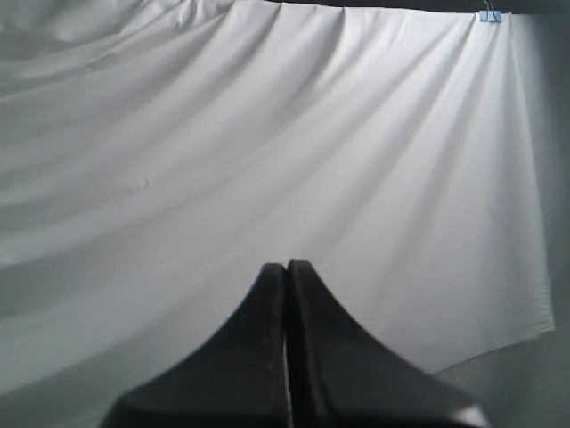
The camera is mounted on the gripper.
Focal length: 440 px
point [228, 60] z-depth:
41.0 inches
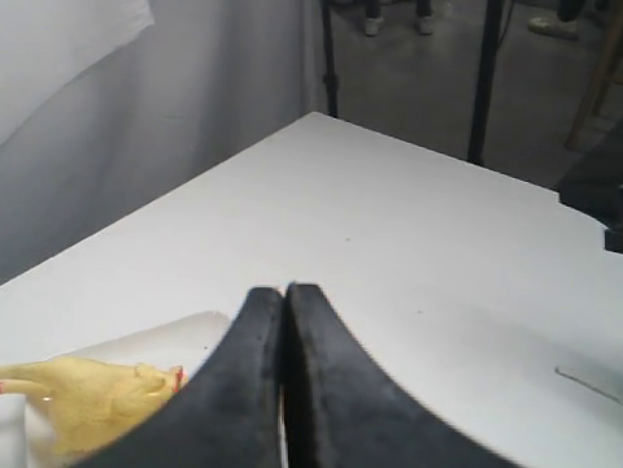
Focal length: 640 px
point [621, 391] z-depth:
26.6 inches
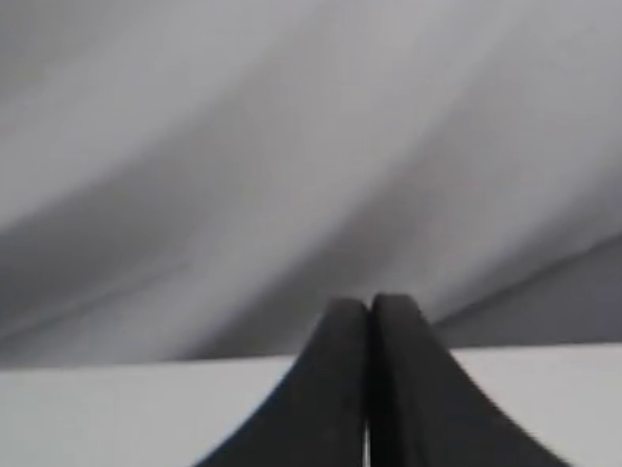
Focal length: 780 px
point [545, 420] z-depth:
22.6 inches
